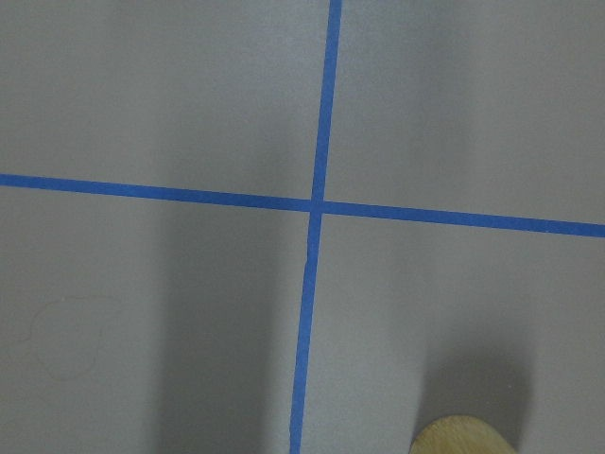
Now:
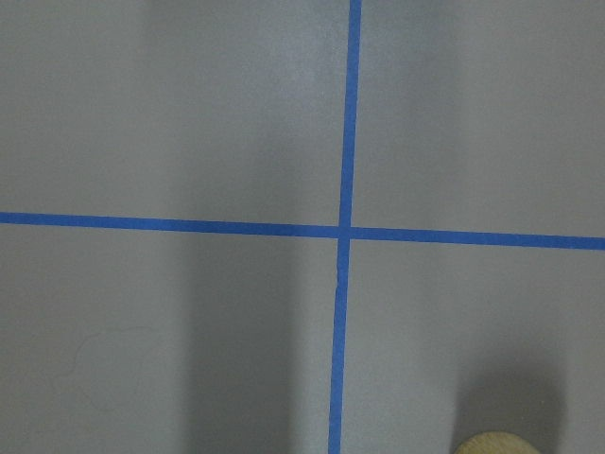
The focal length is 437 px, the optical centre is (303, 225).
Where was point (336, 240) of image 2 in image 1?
[307, 214]
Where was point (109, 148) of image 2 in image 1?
[75, 107]
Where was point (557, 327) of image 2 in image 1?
[528, 312]
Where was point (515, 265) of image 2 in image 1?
[489, 247]
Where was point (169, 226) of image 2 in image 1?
[135, 192]
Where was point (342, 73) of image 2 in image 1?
[322, 40]
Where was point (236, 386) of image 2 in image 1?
[198, 360]
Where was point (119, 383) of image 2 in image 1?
[77, 353]
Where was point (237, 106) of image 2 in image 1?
[211, 70]
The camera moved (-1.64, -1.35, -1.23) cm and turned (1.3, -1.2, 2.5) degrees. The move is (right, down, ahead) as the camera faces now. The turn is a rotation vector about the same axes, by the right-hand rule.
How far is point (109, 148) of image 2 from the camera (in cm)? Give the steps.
Same point in image 1: (75, 107)
Lens distortion: small
Corrected for the turn = (75, 107) rotated by (-1.3, 1.2, -2.5) degrees = (83, 128)
Disparity in x = 83 - 109 = -26 px
Pixels from centre = 83 - 303 = -220 px
Depth = (focal length × move right - pixels from centre × move ahead) / disparity = (437 × (-1.64) - (-220) × (-1.23)) / (-26) = (-716.68 - 270.6) / (-26) = -987.28 / (-26) = 38.0 cm
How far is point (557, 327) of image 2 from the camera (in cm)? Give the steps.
Same point in image 1: (528, 312)
Lens distortion: small
Corrected for the turn = (528, 312) rotated by (-1.3, 1.2, -2.5) degrees = (545, 313)
Disparity in y = 313 - 327 = -14 px
Pixels from centre = 313 - 225 = 88 px
Depth = (focal length × move down - pixels from centre × move ahead) / disparity = (437 × (-1.35) - 88 × (-1.23)) / (-14) = (-589.95 - (-108.24)) / (-14) = -481.71 / (-14) = 34.4 cm
